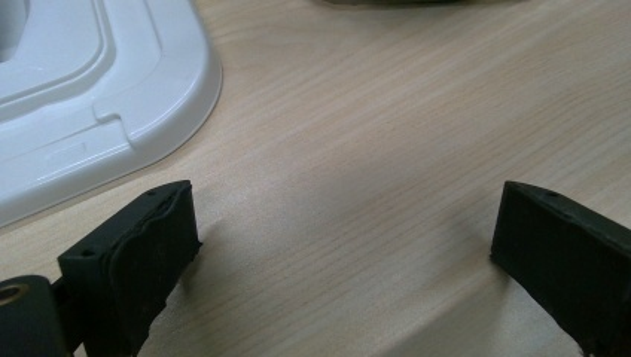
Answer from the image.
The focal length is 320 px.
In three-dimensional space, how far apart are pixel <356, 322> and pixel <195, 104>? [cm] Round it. 9 cm
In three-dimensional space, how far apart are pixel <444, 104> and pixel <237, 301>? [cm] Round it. 10 cm
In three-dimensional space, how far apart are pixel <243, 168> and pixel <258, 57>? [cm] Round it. 5 cm
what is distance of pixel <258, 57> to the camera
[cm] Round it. 14 cm
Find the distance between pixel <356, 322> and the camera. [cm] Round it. 9 cm
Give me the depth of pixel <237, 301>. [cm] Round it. 9 cm
